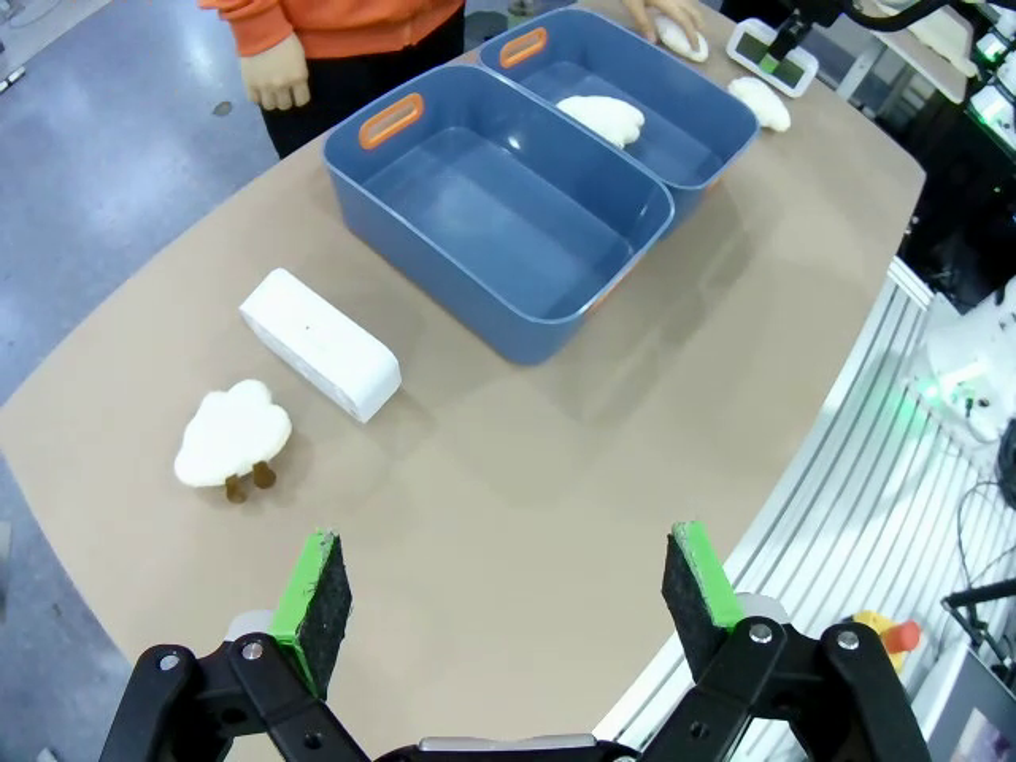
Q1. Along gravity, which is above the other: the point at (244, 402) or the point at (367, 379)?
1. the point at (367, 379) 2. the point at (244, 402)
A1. 1

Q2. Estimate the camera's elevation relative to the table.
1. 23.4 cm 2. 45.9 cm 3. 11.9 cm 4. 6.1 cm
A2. 2

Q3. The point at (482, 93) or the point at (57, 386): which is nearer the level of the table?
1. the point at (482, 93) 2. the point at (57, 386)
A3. 2

